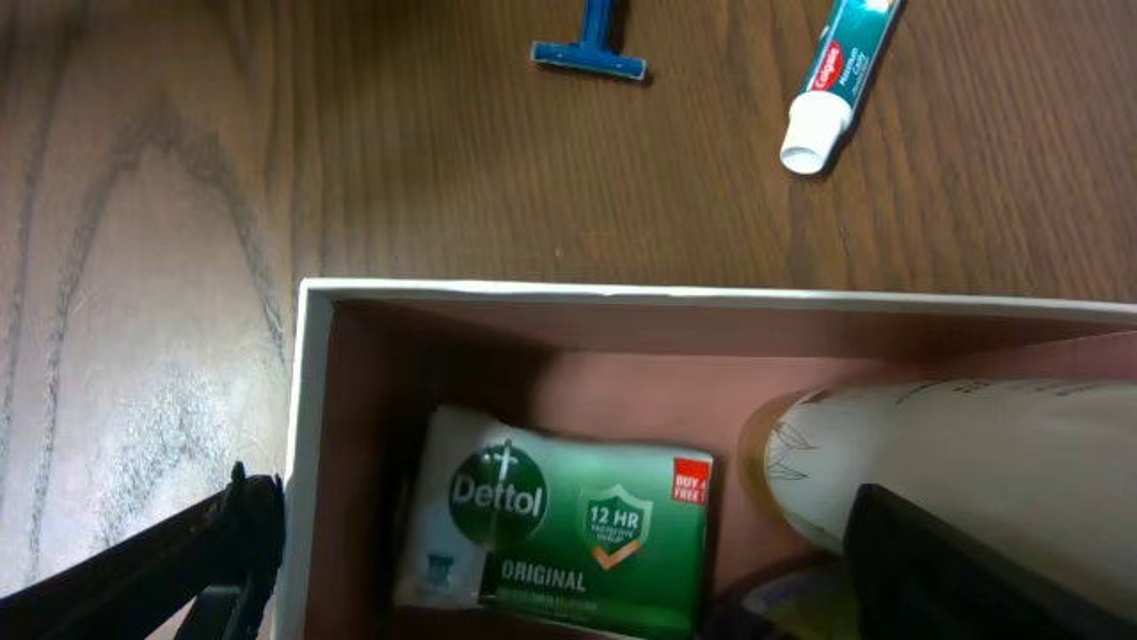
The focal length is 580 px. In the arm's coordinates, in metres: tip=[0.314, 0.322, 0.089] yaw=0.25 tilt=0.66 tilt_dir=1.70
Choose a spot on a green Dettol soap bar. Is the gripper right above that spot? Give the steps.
Green Dettol soap bar: at (558, 532)
Going straight down, the gripper lands at: (540, 494)
Offset right in the image ~ 0.006 m
Offset up in the image ~ -0.011 m
Image right, in the arm's axes = (cos(yaw), sin(yaw)) = (cos(0.25), sin(0.25)) = (0.969, 0.247)
Image up, in the arm's axes = (-sin(yaw), cos(yaw)) = (-0.247, 0.969)
Move = offset right * image right + offset up * image up = 0.006 * (0.969, 0.247) + (-0.011) * (-0.247, 0.969) = (0.009, -0.009) m
Goal = tip + move = (0.314, 0.322) + (0.009, -0.009) = (0.323, 0.313) m
Distance to move = sqrt(0.009**2 + (-0.009)**2) = 0.013 m
Lined up (within 0.02 m)? 0.013 < 0.02, so yes
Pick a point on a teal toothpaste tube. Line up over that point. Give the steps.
Teal toothpaste tube: at (823, 109)
Going straight down, the gripper lands at: (540, 494)
Offset right in the image ~ 0.098 m
Offset up in the image ~ 0.131 m
Image right, in the arm's axes = (cos(yaw), sin(yaw)) = (cos(0.25), sin(0.25)) = (0.969, 0.247)
Image up, in the arm's axes = (-sin(yaw), cos(yaw)) = (-0.247, 0.969)
Move = offset right * image right + offset up * image up = 0.098 * (0.969, 0.247) + 0.131 * (-0.247, 0.969) = (0.063, 0.151) m
Goal = tip + move = (0.314, 0.322) + (0.063, 0.151) = (0.377, 0.473) m
Distance to move = sqrt(0.063**2 + 0.151**2) = 0.164 m
Lined up before moving (within 0.02 m)? 0.164 >= 0.02, so no
